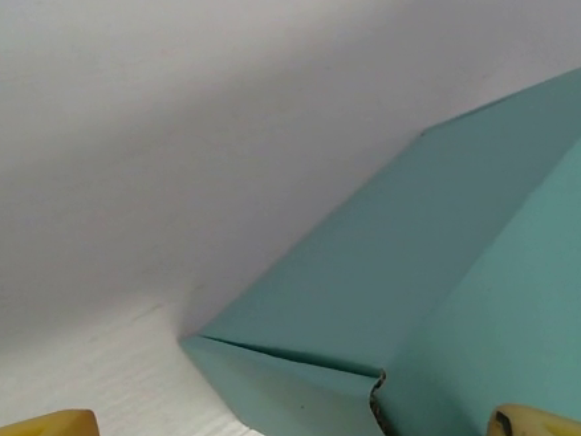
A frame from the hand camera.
### When you look at this picture and think about how far things are from the camera, which would you say is nearer, the point at column 70, row 96 or the point at column 299, row 347?
point at column 299, row 347

### Need depth of the point at column 445, row 94 from the camera. In cm, please. Digits only.
25.4

### How far is the point at column 277, row 81 away from the point at column 445, row 94? In cm, please. Digits only.
9.3

### checking depth order, the point at column 128, row 324 or the point at column 277, row 81 nearer the camera?
point at column 128, row 324

